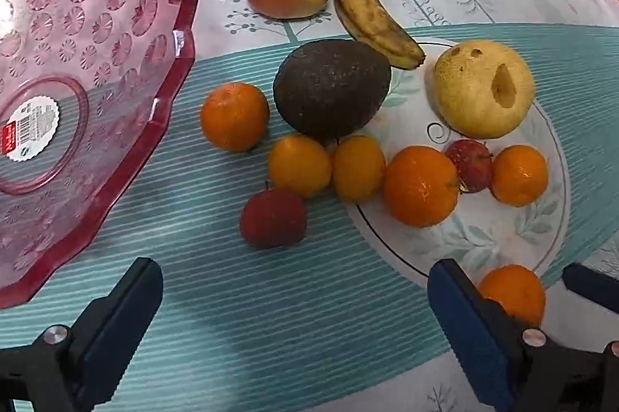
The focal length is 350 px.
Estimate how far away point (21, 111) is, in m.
0.207
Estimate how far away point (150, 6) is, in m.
0.192
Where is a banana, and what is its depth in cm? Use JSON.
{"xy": [370, 7], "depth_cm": 23.2}
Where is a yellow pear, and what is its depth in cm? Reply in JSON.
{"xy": [484, 88], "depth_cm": 18.6}
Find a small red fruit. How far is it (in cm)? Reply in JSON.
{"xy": [272, 216], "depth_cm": 16.9}
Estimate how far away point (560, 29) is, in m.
0.304
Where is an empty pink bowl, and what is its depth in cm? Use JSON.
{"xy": [24, 134], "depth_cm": 19.9}
